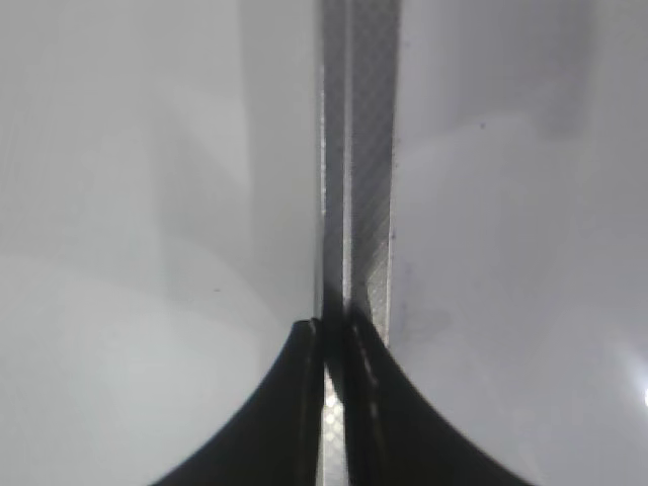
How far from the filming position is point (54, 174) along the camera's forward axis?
0.368ft

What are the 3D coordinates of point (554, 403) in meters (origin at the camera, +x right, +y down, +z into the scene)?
(0.064, 0.049, 0.139)

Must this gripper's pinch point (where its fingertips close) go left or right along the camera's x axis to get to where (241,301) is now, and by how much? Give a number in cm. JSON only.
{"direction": "left", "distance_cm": 2.3}

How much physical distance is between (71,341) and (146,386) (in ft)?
0.07

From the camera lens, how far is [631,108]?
0.11m

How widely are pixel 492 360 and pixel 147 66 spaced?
111mm

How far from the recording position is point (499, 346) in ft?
0.43

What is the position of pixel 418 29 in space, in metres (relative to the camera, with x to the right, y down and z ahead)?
(0.020, -0.042, 0.106)

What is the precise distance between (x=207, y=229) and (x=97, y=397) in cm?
5.6

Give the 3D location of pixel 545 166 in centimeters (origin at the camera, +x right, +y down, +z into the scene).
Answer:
(5.2, -1.4, 11.7)

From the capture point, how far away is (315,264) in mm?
122

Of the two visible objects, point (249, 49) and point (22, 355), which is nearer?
point (249, 49)

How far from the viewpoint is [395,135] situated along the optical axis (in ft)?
0.37

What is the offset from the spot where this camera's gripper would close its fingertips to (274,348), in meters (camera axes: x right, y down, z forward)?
(-0.016, -0.004, 0.010)

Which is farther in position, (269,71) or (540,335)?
(540,335)

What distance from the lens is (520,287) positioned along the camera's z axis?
0.13 metres

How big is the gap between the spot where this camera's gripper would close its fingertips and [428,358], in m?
0.03

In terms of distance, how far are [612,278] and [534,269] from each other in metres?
0.02

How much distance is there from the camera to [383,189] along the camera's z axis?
116mm

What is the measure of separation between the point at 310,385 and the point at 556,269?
7.4 cm

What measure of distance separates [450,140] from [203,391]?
0.09 meters

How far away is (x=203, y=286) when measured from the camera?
0.12 metres

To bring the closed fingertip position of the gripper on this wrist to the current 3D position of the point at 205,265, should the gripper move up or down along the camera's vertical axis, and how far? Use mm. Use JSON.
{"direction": "up", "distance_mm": 26}

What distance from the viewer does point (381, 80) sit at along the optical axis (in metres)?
0.11

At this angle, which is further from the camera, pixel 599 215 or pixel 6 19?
pixel 599 215
